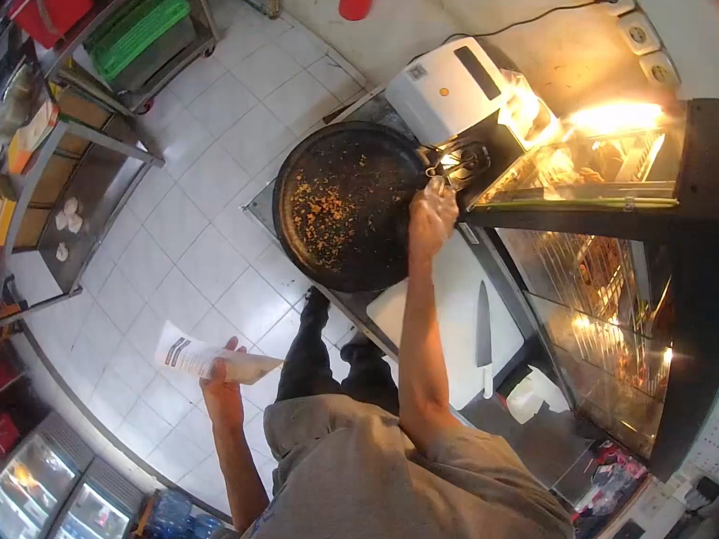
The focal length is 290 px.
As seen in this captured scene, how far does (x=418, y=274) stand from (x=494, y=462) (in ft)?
1.058

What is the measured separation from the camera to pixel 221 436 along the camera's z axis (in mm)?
379

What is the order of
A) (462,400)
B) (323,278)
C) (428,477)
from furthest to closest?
(462,400) → (323,278) → (428,477)

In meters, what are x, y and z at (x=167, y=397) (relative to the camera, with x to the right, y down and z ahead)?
(-1.118, 0.740, 1.292)

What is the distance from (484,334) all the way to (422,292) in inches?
14.82

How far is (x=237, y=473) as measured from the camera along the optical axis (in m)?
0.356

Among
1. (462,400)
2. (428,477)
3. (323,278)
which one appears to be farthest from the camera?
(462,400)

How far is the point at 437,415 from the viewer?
36.8 cm

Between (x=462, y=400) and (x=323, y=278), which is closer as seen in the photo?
(x=323, y=278)

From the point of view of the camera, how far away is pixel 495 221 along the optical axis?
521mm

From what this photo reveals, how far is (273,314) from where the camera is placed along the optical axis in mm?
1393

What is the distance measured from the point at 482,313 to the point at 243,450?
648 millimetres

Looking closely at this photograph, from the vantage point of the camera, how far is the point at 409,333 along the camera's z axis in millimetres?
465

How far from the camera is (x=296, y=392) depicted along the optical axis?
662 mm

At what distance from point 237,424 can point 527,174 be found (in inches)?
29.66

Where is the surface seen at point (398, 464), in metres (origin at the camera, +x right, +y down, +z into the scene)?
(0.045, 0.228, 0.282)

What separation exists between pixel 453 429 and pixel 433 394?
0.076 m

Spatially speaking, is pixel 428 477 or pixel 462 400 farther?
pixel 462 400

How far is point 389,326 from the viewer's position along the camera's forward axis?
0.646m

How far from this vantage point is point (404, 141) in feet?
2.013

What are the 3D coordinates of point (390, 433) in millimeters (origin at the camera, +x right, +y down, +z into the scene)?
(44, 236, 370)

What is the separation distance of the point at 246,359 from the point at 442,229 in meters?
0.409
